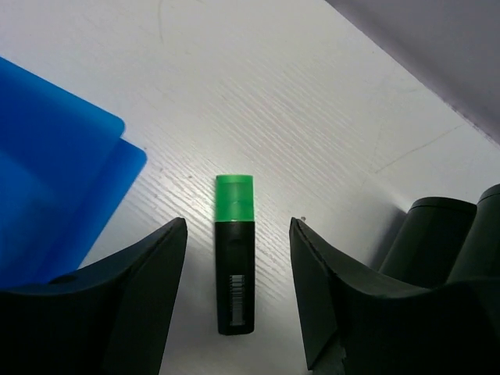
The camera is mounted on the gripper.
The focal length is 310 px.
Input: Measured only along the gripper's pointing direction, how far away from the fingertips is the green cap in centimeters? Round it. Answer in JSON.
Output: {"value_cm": 5}
